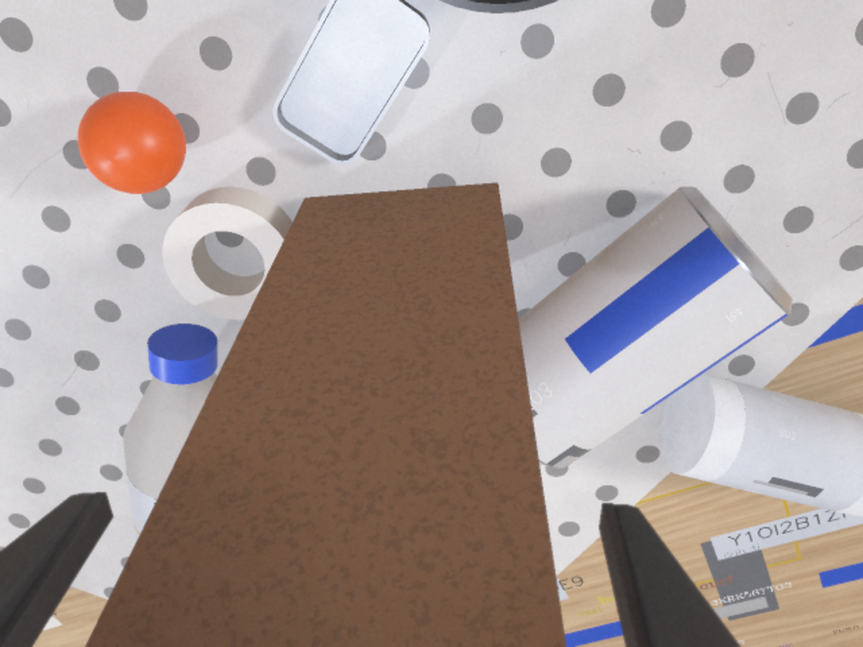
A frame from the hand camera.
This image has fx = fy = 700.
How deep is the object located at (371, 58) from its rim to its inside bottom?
Approx. 0.8 cm
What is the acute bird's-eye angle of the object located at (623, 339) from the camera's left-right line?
Approx. 46°
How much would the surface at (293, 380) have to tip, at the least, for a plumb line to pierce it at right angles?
Approx. 90°
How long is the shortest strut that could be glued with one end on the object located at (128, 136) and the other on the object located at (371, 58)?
Approx. 3.7 cm
